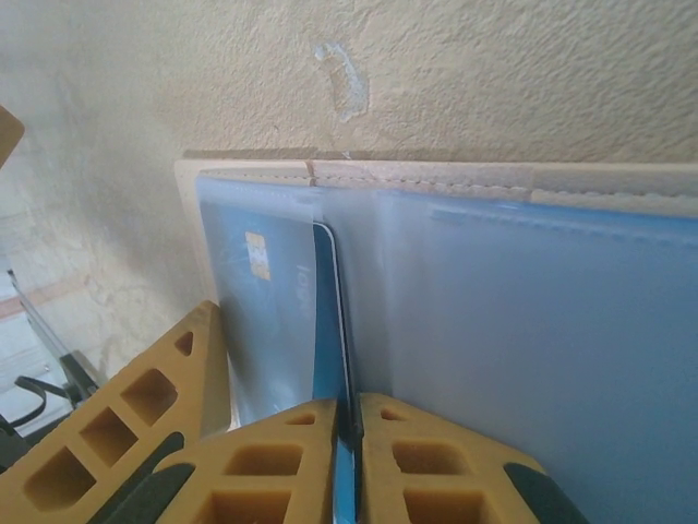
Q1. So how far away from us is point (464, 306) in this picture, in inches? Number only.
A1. 2.7

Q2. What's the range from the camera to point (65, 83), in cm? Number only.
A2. 16.9

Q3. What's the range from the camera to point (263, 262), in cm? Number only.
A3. 10.2

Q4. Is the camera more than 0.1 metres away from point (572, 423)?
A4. No

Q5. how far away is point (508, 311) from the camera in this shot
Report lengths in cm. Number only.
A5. 6.4

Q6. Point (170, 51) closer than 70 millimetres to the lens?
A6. No

